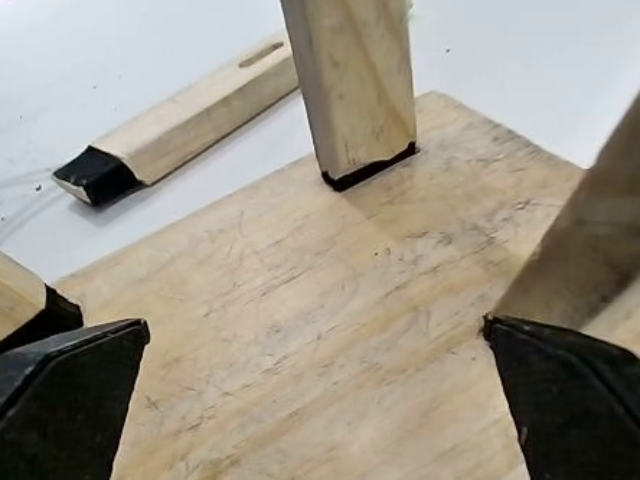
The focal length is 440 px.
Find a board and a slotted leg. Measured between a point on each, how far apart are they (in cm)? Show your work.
Board: at (339, 379), depth: about 12.3 cm
Slotted leg: at (188, 120), depth: about 22.3 cm
Offset across the image: about 13.6 cm
Depth offset = 22.3 - 12.3 = 10.0 cm
Distance = sqrt(offset across the image^2 + depth offset^2) = sqrt(13.6^2 + 10.0^2) = 16.9 cm
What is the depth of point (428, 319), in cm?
12.9
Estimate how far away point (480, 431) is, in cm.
10.8
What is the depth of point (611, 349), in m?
0.07
